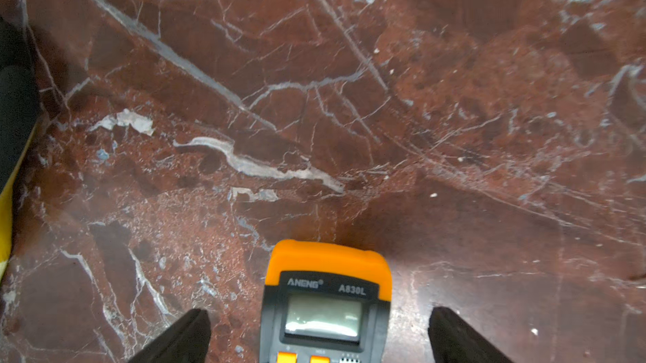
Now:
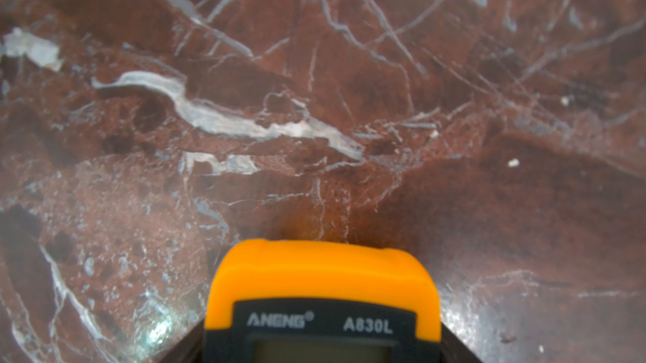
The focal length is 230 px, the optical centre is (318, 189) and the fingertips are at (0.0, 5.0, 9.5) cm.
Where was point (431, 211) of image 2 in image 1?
[386, 224]
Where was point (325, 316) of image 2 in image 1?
[329, 283]
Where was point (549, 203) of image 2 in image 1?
[456, 219]
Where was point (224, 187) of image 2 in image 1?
[257, 209]
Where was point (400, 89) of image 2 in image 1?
[365, 151]
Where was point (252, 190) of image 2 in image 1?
[274, 211]
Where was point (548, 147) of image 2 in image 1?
[453, 186]
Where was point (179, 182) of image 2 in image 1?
[227, 206]
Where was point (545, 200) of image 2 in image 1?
[453, 218]
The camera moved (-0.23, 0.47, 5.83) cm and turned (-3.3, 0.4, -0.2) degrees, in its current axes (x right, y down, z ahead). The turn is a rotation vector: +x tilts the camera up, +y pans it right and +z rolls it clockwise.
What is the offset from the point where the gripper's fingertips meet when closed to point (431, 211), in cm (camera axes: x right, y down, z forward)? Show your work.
Same point in image 1: (386, 224)
Lens distortion: small
Corrected for the turn = (386, 224) rotated by (3.3, -0.4, 0.2) degrees = (384, 211)
Parallax in x = 384 - 431 = -47 px
Pixels from centre = 384 - 318 = 66 px
Depth = (focal length * move right - pixels from centre * move ahead) / parallax = (230 * (-0.23) - 66 * 5.83) / (-47) = (-52.9 - 384.78) / (-47) = -437.68 / (-47) = 9.3 cm
Right of the camera = (x - centre x) * depth / focal length = (431 - 318) * 9.3 / 230 = 4.6 cm
Down from the camera = (y - centre y) * depth / focal length = (211 - 189) * 9.3 / 230 = 0.9 cm
Offset = (right, down, depth) - fingertips = (4.6, 0.9, 9.3) - (0.0, 5.0, 9.5) = (4.6, -4.1, -0.2) cm
Between the fingers? no
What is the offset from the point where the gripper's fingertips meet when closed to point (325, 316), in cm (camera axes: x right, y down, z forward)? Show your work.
Same point in image 1: (329, 283)
Lens distortion: small
Corrected for the turn = (329, 283) rotated by (3.3, -0.4, 0.2) degrees = (327, 268)
Parallax in y = 268 - 316 = -48 px
Pixels from centre = 268 - 189 = 79 px
Depth = (focal length * move down - pixels from centre * move ahead) / parallax = (230 * 0.47 - 79 * 5.83) / (-48) = (108.1 - 460.57) / (-48) = -352.47 / (-48) = 7.3 cm
Right of the camera ~ 0.2 cm
Down from the camera ~ 3.8 cm
Offset = (right, down, depth) - fingertips = (0.2, 3.8, 7.3) - (0.0, 5.0, 9.5) = (0.2, -1.2, -2.2) cm
Between the fingers? no
